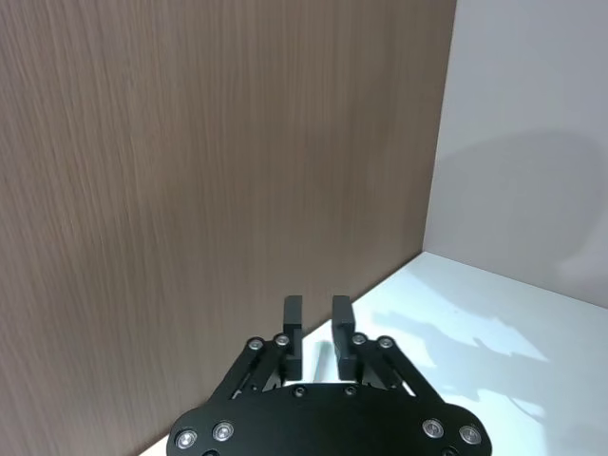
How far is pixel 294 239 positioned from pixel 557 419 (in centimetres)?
35.0

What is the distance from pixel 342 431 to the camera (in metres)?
0.099

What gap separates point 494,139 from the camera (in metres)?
0.624

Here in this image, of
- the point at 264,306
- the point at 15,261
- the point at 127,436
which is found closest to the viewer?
the point at 15,261

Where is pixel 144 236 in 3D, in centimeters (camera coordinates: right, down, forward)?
(-12.6, 0.5, 29.7)

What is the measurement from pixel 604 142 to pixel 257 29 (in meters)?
0.521

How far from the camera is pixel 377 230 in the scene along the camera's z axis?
0.606 meters

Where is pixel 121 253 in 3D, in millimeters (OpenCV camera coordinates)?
(-140, 18, 286)

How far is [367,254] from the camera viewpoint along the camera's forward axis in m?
0.603

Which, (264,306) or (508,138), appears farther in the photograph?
(508,138)

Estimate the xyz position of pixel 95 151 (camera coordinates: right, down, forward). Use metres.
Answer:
(-0.140, -0.053, 0.250)

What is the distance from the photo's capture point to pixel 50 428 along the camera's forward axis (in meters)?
0.283

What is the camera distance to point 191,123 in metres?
0.301

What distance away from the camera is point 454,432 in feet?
0.320

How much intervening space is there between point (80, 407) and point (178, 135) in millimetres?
231

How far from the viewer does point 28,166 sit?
0.731 feet

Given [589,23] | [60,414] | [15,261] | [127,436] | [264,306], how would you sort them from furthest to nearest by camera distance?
[589,23], [264,306], [127,436], [60,414], [15,261]

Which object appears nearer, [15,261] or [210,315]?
[15,261]

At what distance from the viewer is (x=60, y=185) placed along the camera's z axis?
0.240 m

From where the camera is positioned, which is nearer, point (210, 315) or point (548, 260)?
point (210, 315)

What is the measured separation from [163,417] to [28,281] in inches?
7.98

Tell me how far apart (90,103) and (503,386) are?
1.658ft

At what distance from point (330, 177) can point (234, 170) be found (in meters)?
0.155
